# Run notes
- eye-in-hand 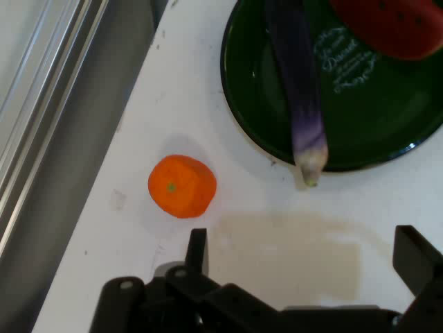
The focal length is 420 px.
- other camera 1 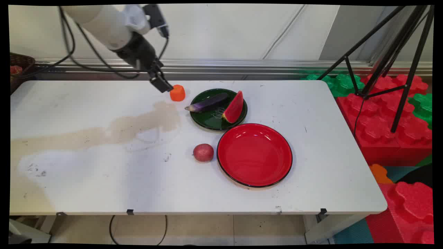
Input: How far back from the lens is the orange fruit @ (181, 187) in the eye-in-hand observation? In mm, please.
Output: 395
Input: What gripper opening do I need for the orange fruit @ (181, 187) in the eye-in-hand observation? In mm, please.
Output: 66
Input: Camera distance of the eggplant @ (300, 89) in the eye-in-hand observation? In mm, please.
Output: 397
